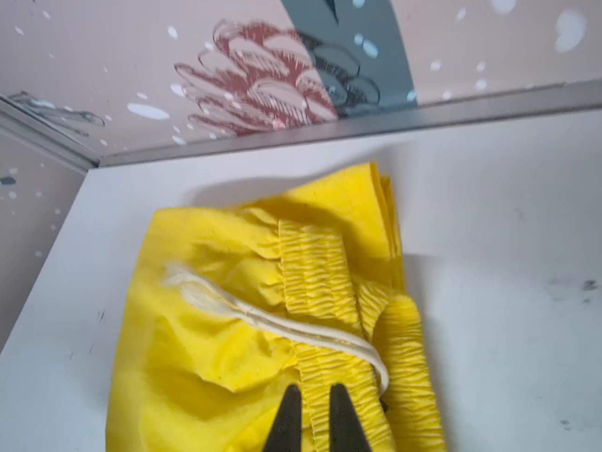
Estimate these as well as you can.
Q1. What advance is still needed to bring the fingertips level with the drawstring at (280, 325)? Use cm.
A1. 9.2 centimeters

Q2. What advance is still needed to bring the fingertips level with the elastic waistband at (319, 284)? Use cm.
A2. 11.0 centimeters

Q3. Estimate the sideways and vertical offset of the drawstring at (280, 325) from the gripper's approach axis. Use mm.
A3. 20 millimeters to the left, 62 millimeters down

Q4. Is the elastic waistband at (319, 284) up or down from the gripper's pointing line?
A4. Down

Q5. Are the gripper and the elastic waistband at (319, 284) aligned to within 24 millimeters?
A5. No

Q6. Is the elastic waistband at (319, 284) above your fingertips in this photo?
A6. Yes

